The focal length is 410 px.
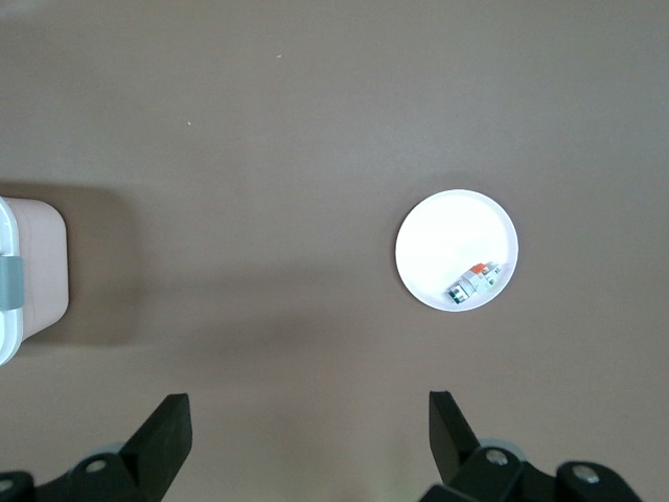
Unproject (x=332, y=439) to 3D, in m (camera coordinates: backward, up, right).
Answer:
(-0.666, -0.309, -0.007)

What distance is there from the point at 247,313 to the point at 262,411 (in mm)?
167

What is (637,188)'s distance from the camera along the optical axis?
0.607 m

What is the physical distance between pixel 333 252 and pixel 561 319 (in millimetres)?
375

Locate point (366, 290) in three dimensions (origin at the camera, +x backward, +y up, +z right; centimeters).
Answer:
(-63.3, -5.9, 4.6)

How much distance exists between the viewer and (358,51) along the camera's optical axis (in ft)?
1.923

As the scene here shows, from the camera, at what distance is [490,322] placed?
2.088 ft

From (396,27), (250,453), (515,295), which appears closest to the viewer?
(396,27)

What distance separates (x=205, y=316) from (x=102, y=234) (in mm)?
203

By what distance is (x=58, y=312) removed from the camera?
0.599 meters

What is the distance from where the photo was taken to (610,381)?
0.647 metres

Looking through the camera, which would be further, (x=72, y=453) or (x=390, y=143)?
(x=72, y=453)

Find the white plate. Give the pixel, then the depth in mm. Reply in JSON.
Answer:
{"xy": [439, 251], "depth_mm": 619}

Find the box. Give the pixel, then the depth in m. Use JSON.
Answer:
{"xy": [26, 276], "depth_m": 0.510}

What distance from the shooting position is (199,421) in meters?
0.664

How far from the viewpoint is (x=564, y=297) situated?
2.067 feet

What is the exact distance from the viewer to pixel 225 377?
2.144 ft

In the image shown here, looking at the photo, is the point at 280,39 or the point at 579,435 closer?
the point at 280,39

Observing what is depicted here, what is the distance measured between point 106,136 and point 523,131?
626mm
